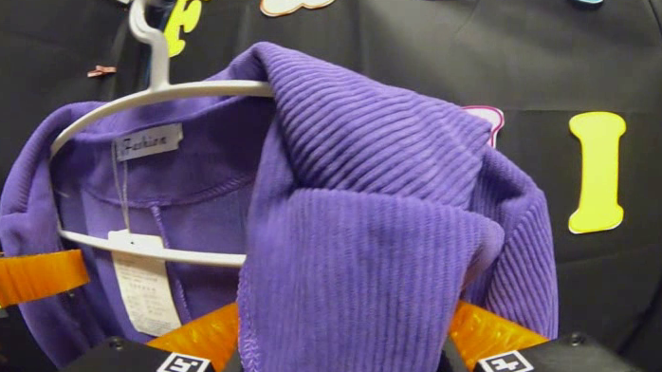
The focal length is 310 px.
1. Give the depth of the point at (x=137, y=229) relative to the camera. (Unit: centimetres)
Roughly 16.0 cm
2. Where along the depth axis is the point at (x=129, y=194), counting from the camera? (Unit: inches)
Roughly 6.2 in
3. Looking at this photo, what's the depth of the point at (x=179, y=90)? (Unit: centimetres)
Roughly 12.3 cm
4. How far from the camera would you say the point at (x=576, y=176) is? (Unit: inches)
Roughly 17.2 in
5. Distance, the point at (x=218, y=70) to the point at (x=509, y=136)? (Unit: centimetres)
Roughly 69.6 cm
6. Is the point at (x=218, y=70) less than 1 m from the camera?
Yep
